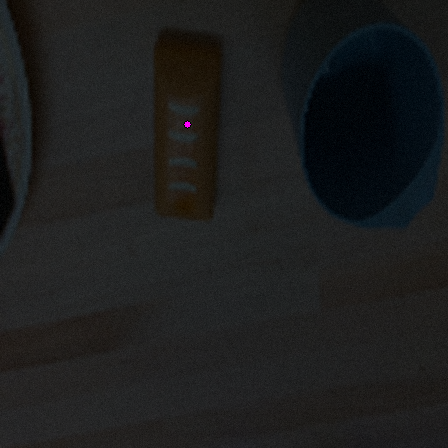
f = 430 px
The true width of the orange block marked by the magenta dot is 4 cm.
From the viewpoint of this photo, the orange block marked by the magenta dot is 30 cm away.
